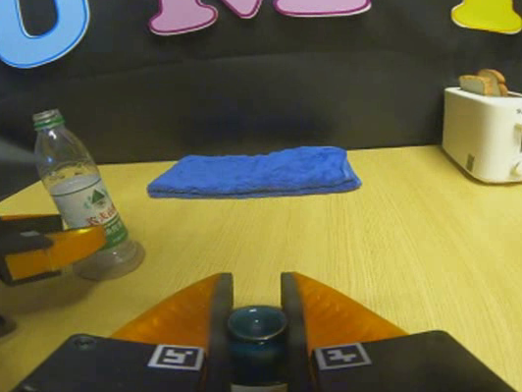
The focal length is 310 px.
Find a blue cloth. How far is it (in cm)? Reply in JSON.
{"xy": [307, 170], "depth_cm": 53.2}
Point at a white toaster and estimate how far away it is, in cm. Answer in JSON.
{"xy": [495, 123], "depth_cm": 35.1}
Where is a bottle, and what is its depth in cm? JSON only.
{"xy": [77, 190], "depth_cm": 29.1}
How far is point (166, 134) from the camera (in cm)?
66.0
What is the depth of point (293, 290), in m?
0.124
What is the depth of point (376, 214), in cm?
39.5
